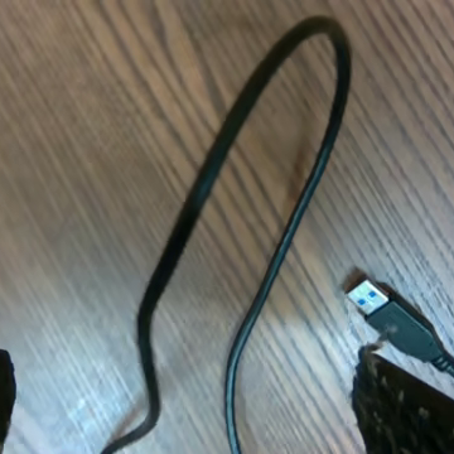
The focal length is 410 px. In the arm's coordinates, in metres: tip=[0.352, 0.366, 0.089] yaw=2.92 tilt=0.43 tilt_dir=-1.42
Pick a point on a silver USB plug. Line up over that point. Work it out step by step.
Silver USB plug: at (368, 299)
Going straight down, the gripper lands at: (218, 289)
Error right in the image ≈ 0.064 m
Error up in the image ≈ -0.001 m
Image right, in the arm's axes = (cos(yaw), sin(yaw)) = (cos(2.92), sin(2.92)) = (-0.976, 0.220)
Image up, in the arm's axes = (-sin(yaw), cos(yaw)) = (-0.220, -0.976)
Move = error right × image right + error up × image up = 0.064 × (-0.976, 0.220) + (-0.001) × (-0.220, -0.976) = (-0.062, 0.015) m
New position = tip + move = (0.352, 0.366) + (-0.062, 0.015) = (0.290, 0.381) m
Length of the move = √((-0.062)² + 0.015²) = 0.064 m
Lined up to begin with (within 0.02 m)? 0.064 ≥ 0.02, so no
